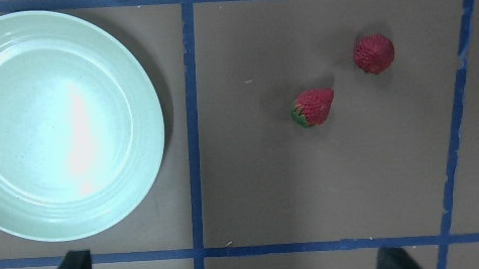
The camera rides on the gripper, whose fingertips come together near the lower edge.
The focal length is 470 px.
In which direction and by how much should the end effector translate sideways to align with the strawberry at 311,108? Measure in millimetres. Right by 77 millimetres.
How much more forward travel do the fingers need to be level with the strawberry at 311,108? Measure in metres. 0.250 metres.
